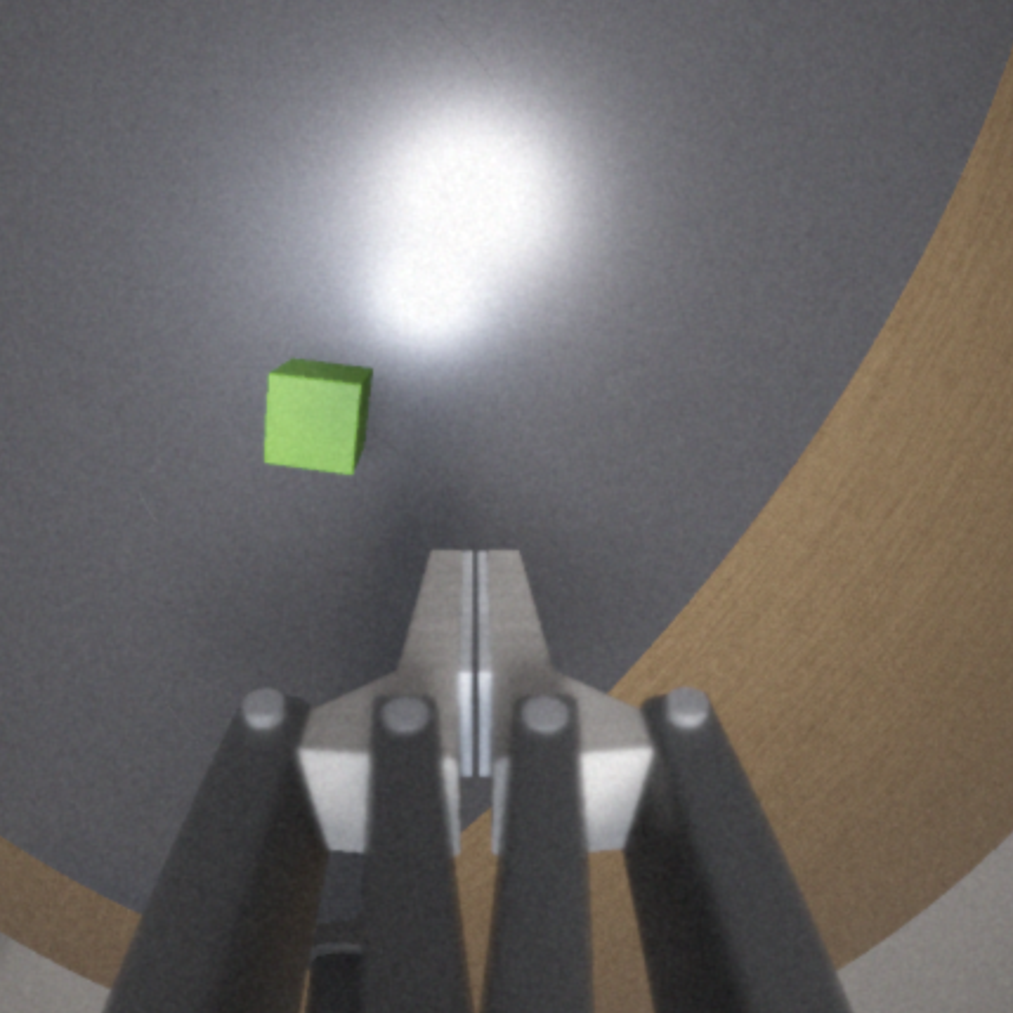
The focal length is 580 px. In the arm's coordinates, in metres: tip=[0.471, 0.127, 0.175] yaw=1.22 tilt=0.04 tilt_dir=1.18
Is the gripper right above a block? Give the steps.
Block: at (317, 414)
Where the gripper would land: (462, 441)
Offset right in the image ≈ -0.039 m
Offset up in the image ≈ 0.017 m
Image right, in the arm's axes = (cos(yaw), sin(yaw)) = (cos(1.22), sin(1.22)) = (0.344, 0.939)
Image up, in the arm's axes = (-sin(yaw), cos(yaw)) = (-0.939, 0.344)
Move = offset right × image right + offset up × image up = -0.039 × (0.344, 0.939) + 0.017 × (-0.939, 0.344) = (-0.029, -0.031) m
Target = tip + move = (0.471, 0.127) + (-0.029, -0.031) = (0.442, 0.096) m
Distance to move = √((-0.029)² + (-0.031)²) = 0.042 m
Lined up (within 0.02 m)? 0.042 ≥ 0.02, so no
